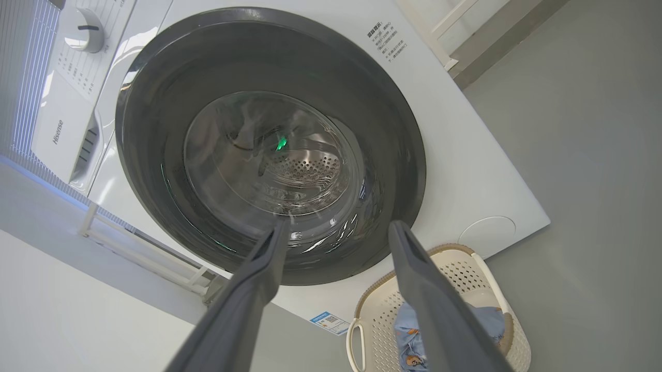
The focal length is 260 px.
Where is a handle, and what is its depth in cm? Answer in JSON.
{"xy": [504, 304], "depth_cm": 32.6}
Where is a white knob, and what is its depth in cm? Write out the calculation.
Position in the image: (81, 27)
Opposite edges: (59, 27), (103, 32)
Span in pixels = sqrt((103 - 59)**2 + (32 - 27)**2) = 44 px
Physical span ~ 5.3 cm
Distance = focal length * physical span / span in pixels = 260 * 5.3 / 44 = 31.3 cm
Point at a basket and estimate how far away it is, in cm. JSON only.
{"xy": [458, 261], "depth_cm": 47.4}
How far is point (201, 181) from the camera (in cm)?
44.6
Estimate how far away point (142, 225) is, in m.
0.49
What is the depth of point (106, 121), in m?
0.38
